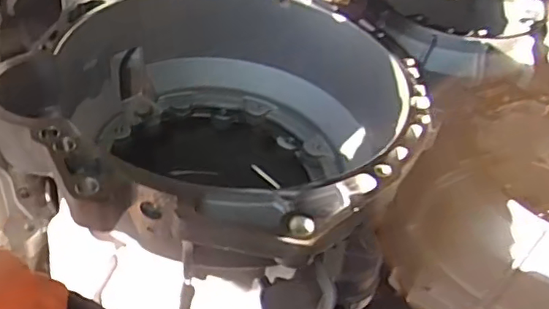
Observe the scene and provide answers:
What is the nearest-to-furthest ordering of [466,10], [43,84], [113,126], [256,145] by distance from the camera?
[43,84] < [113,126] < [256,145] < [466,10]

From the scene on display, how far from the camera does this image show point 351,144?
0.564 m

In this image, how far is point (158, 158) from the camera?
73.1 cm

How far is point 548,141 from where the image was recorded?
855mm

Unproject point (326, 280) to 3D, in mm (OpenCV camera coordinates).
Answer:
(44, 114, 520)

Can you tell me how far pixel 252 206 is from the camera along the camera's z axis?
36.3 centimetres

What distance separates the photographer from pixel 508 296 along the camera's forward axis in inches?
23.95

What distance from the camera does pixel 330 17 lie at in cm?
57.3

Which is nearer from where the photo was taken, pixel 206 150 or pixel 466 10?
pixel 206 150

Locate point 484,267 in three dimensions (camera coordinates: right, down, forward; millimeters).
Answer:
(205, 116, 613)

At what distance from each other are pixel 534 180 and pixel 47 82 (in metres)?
0.734

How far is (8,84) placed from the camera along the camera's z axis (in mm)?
433

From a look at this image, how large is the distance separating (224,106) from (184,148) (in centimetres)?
13.4

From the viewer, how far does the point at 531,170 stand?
2.973 feet

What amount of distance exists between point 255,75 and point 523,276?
328mm

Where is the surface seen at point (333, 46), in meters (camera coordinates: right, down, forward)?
(0.052, -0.103, 0.580)

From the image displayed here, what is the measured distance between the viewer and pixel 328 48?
0.586 meters

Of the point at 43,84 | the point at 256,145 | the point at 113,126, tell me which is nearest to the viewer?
the point at 43,84

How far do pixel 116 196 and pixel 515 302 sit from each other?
1.433 feet

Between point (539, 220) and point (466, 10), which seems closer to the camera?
point (539, 220)

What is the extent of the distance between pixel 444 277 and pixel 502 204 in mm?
108

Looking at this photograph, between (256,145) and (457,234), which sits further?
(256,145)

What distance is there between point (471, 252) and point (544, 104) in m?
0.231
